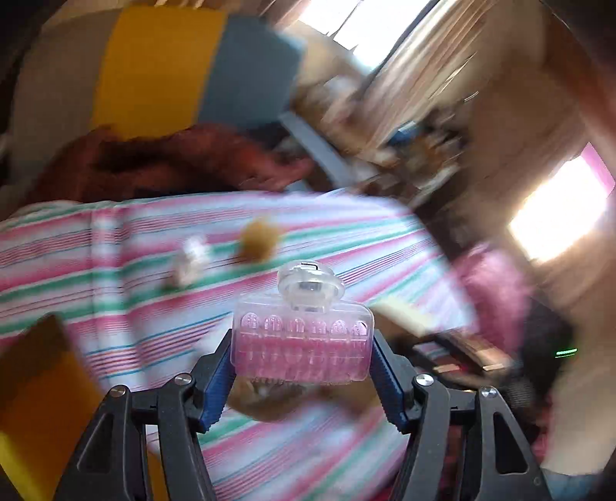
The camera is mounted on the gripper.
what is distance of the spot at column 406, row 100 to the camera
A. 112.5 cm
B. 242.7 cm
A.
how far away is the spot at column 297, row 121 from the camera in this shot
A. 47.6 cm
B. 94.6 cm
B.
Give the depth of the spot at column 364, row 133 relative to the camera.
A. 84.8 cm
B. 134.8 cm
B.
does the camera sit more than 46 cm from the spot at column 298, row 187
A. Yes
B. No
A.
